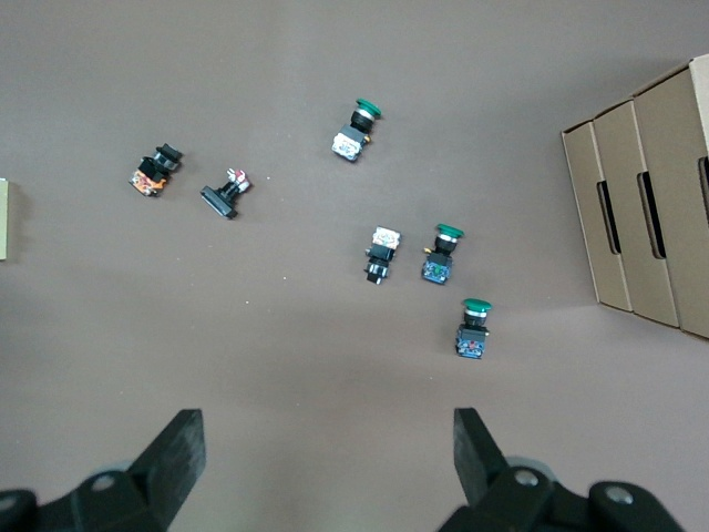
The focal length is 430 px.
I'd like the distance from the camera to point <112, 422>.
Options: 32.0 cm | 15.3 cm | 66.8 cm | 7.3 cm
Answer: 66.8 cm
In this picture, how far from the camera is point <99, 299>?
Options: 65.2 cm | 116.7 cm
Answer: 65.2 cm
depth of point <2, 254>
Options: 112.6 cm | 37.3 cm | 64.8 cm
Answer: 64.8 cm
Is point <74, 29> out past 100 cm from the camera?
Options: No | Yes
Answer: No
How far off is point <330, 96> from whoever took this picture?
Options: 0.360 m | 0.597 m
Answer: 0.597 m
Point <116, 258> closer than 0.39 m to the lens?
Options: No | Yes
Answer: No
